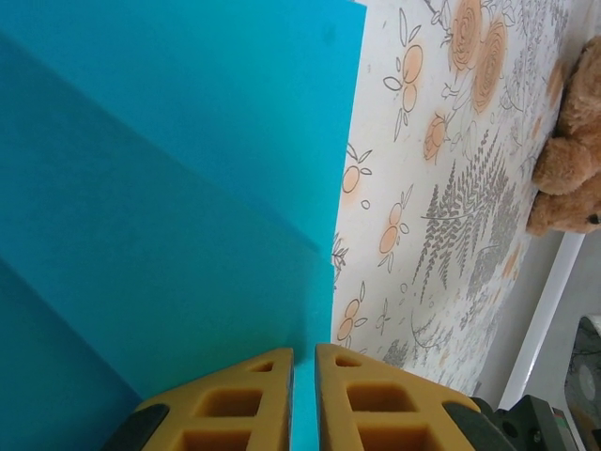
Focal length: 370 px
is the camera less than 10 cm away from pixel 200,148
yep
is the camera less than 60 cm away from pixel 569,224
yep
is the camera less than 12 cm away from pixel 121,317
yep
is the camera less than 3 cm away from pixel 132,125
nope
